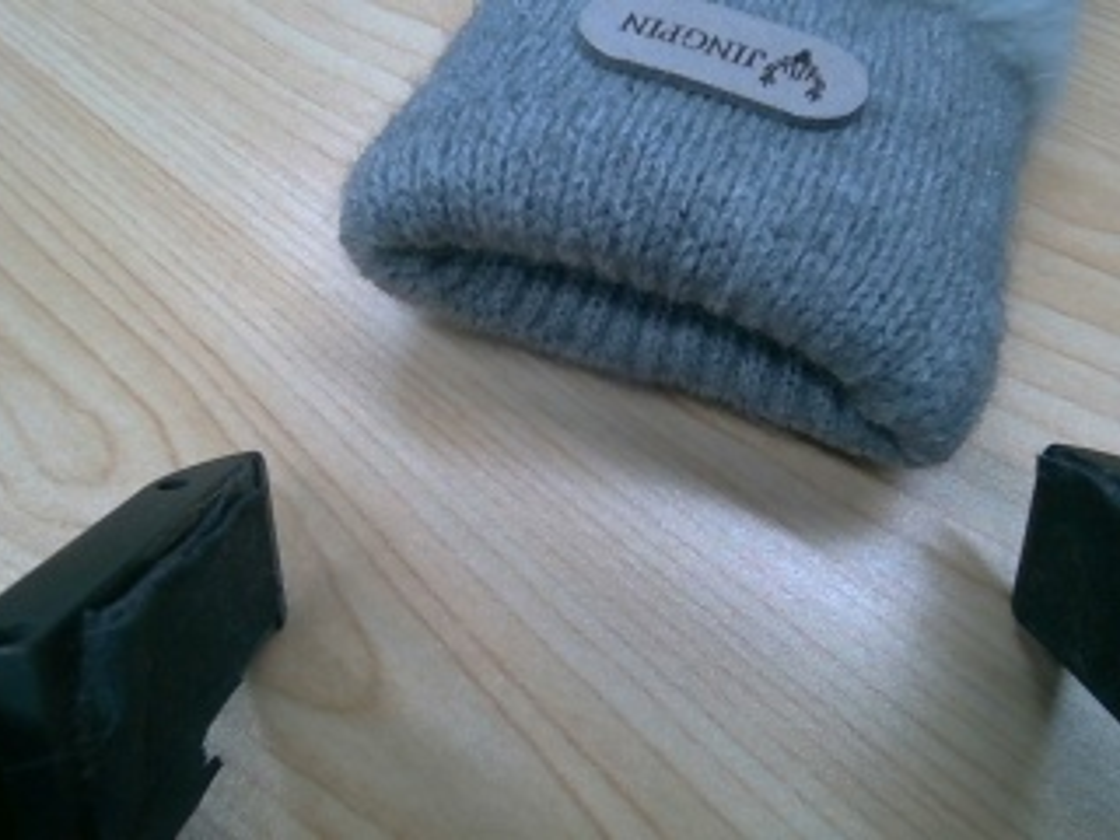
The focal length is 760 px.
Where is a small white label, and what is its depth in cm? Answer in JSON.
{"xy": [684, 40], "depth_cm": 9.0}
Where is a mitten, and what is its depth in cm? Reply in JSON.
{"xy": [740, 253], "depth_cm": 8.3}
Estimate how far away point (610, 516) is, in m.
0.102
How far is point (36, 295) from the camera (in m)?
0.118
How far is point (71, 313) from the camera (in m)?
0.117
